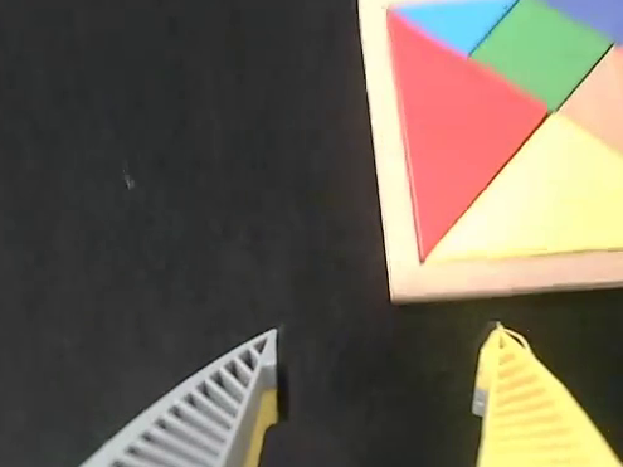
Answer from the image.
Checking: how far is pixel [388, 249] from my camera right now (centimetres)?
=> 18.5
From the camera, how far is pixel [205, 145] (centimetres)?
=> 20.4
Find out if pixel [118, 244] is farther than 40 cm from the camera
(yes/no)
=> no
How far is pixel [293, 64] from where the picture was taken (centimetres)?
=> 20.9
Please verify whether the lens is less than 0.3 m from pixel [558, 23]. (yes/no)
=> yes
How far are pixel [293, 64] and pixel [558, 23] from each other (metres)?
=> 0.094
